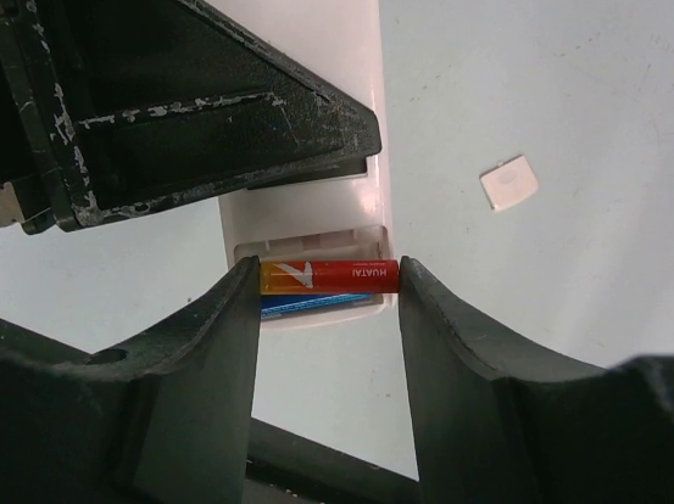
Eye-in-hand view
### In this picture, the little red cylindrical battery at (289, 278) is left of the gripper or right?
left

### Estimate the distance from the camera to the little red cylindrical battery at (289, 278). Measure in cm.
13.9

